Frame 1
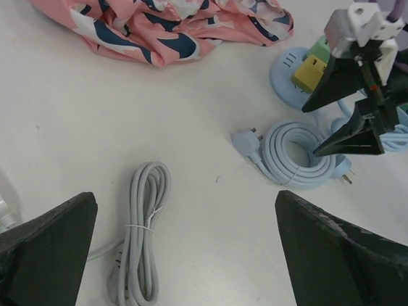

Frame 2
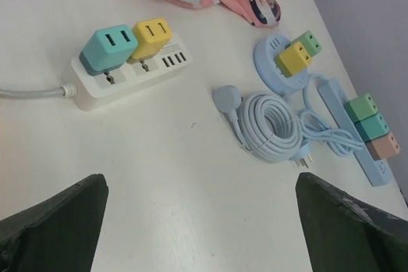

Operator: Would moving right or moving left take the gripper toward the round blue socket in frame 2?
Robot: Right.
